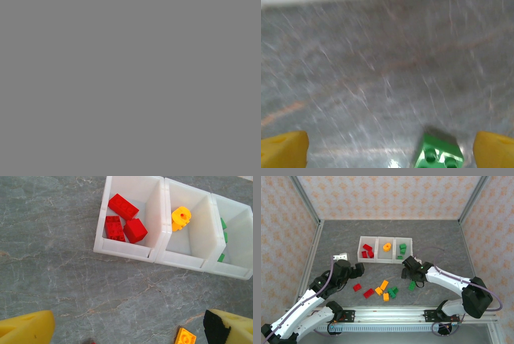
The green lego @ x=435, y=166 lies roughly 74 mm from the fingertips.
